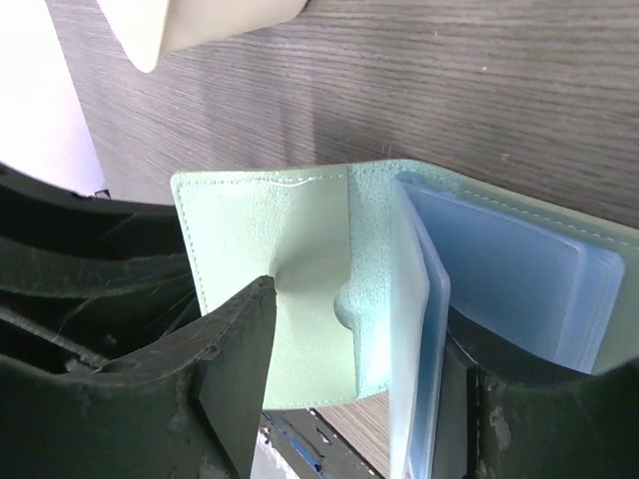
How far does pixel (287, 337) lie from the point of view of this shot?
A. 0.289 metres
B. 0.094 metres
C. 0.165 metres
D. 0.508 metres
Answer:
C. 0.165 metres
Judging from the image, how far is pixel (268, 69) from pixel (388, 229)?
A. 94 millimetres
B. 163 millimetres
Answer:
A. 94 millimetres
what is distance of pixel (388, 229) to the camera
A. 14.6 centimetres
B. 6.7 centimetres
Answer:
A. 14.6 centimetres
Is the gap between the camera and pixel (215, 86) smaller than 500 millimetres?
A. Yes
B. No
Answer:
A. Yes
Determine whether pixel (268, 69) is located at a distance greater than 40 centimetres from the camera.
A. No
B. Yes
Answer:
A. No
